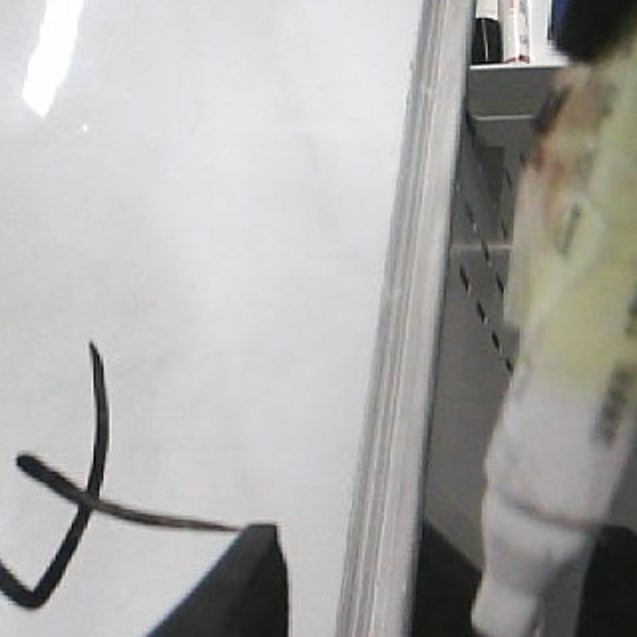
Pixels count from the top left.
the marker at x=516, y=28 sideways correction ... Right 4.9 centimeters.
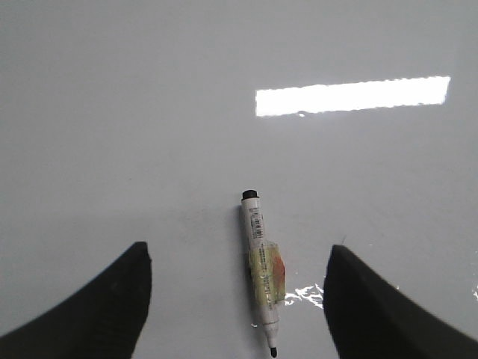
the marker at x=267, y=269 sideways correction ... Right 2.6 centimeters.
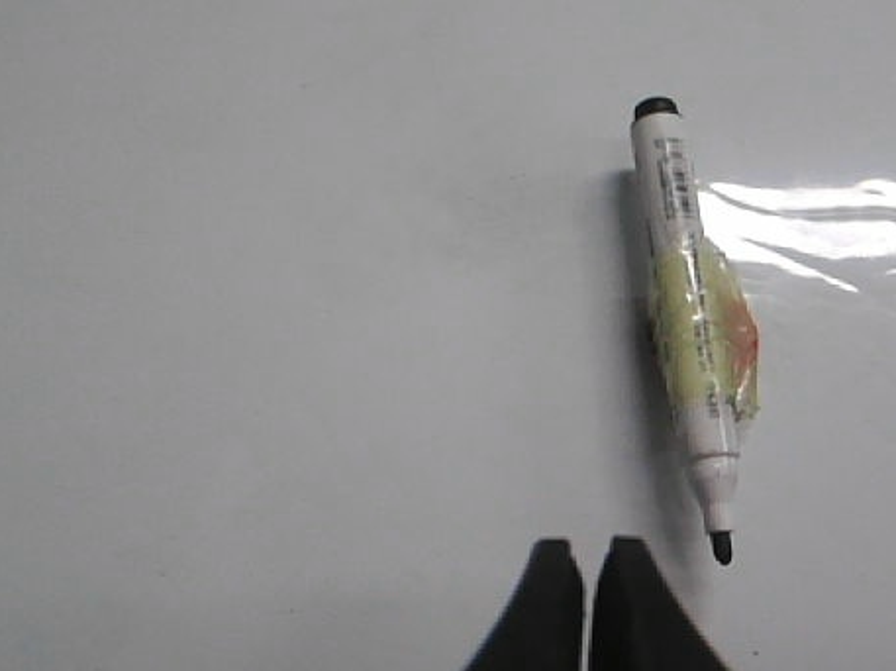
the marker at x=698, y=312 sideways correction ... Right 3.1 centimeters.
